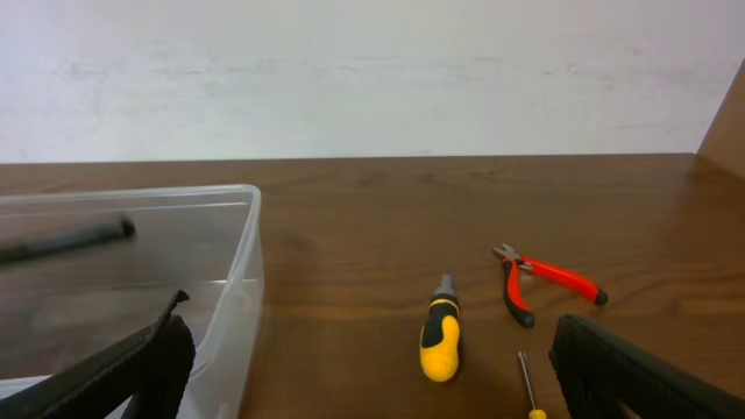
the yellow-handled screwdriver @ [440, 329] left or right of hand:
right
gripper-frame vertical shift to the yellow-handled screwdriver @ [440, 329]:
down by 12.3 cm
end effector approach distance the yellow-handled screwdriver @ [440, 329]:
14.1 cm
